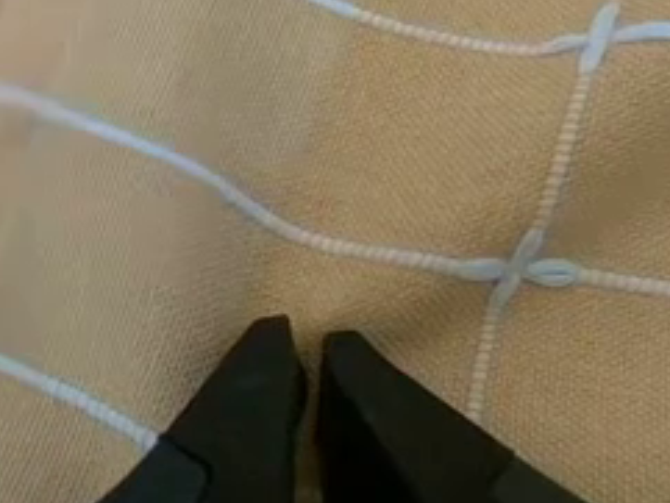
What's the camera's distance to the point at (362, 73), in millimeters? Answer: 115 mm
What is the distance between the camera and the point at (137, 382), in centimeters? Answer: 10.0 cm
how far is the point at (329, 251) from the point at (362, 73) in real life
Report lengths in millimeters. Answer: 24 mm
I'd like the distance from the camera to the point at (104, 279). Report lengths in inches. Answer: 4.0 in
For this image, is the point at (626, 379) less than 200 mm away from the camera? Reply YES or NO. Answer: YES
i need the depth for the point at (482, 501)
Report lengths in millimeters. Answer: 68 mm
